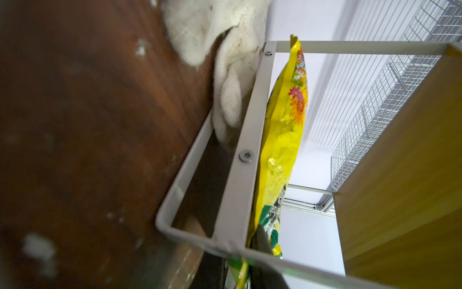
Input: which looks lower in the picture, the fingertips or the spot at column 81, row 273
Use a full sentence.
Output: The spot at column 81, row 273 is lower in the picture.
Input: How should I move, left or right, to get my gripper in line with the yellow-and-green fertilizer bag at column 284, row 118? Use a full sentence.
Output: To center on the yellow-and-green fertilizer bag at column 284, row 118, the arm must translate right.
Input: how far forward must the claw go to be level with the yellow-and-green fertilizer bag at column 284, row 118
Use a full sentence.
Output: The axial distance from the jaws to the yellow-and-green fertilizer bag at column 284, row 118 is 2.9 centimetres.
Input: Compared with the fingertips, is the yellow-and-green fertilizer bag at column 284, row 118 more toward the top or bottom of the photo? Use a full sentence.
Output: The yellow-and-green fertilizer bag at column 284, row 118 is closer to the top edge than the fingertips.
